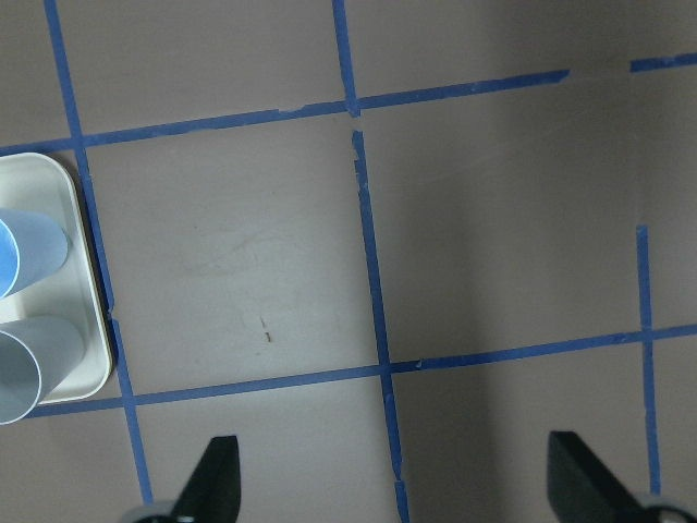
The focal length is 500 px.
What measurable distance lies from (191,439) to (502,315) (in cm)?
31.1

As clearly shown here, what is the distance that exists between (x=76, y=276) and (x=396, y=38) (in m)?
0.346

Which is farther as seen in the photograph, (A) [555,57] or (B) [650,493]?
(B) [650,493]

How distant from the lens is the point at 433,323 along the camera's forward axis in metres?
0.457

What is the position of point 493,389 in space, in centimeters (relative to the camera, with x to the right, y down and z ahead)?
(13.1, 11.6, 46.7)

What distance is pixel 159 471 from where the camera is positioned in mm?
479

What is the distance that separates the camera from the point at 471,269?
450 mm

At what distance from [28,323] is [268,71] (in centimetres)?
28.7

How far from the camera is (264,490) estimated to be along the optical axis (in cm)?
48.1

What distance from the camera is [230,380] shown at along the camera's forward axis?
0.466 meters

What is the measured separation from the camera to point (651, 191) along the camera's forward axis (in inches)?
17.33

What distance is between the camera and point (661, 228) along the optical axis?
17.52 inches

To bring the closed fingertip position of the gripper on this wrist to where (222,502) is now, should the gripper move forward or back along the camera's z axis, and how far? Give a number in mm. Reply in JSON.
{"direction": "back", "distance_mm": 32}

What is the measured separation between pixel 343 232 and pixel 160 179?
0.165 meters

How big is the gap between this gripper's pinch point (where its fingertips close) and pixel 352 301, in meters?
0.295

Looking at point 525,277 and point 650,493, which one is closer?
point 525,277

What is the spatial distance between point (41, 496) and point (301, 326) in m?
0.303

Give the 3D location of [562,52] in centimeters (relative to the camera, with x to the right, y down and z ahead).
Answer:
(17.7, -17.7, 42.3)

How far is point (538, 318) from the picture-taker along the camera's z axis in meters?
0.457

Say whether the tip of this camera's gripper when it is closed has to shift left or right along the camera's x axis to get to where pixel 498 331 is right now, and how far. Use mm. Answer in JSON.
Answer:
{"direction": "right", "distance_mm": 121}

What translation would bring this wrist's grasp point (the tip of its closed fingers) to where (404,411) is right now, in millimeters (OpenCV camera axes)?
(37, 80, 310)

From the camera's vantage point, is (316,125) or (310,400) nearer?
(316,125)

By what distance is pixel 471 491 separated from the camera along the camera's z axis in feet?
1.580

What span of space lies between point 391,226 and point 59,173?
29.0 centimetres

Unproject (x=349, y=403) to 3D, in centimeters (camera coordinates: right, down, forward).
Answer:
(-0.2, 13.0, 46.9)
